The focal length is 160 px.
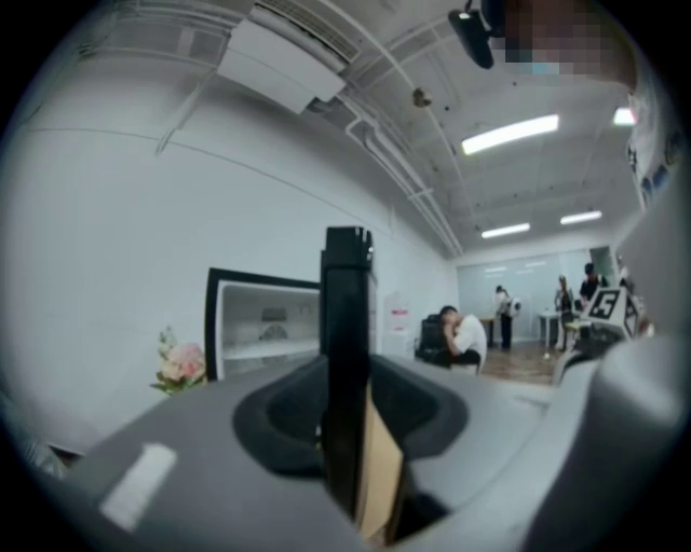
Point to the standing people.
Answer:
(505,316)

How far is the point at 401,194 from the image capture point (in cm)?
297.0

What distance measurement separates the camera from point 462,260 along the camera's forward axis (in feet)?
15.52

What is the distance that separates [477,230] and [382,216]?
3.08 meters

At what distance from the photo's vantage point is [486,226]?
3.97 m

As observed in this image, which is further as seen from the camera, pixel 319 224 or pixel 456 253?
pixel 456 253

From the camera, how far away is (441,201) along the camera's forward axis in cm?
346.8

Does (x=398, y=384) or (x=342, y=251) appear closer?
(x=398, y=384)

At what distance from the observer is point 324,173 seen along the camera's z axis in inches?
61.03

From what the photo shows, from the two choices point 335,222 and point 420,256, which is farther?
point 420,256

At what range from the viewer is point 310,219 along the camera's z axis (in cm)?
135.7

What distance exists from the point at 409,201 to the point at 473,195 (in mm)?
1818

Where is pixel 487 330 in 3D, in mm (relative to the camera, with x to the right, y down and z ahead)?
(4065, 1568, 3723)

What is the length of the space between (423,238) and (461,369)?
9.837 feet

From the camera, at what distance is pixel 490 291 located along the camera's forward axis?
12.879ft

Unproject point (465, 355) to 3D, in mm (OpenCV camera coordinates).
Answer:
(1055, 703, 1174)

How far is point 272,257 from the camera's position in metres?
1.08

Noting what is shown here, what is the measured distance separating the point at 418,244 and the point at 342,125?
255.3 centimetres
